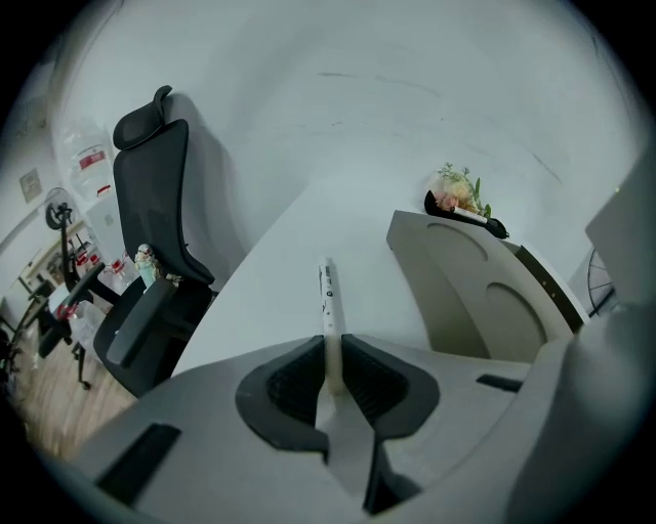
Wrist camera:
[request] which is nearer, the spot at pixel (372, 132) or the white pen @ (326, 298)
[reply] the white pen @ (326, 298)
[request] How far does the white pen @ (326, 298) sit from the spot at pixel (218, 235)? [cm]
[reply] 68.0 centimeters
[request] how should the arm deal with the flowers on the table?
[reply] Keep clear of them or touch them only lightly, since the petals and leaves look easy to crush.
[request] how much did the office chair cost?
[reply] Can't tell from the photo.
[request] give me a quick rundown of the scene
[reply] A gripper with black fingertips is over a white tabletop, with a white pen or marker between its fingers. On the right are a grey-white curved piece and a small bunch of flowers by a black item. A black office chair stands to the left by a white wall, with more clutter and a wood-look floor behind it.
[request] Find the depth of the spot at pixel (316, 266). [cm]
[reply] 18.3 centimeters
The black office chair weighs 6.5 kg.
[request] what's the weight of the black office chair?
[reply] It weighs 6.5 kg.
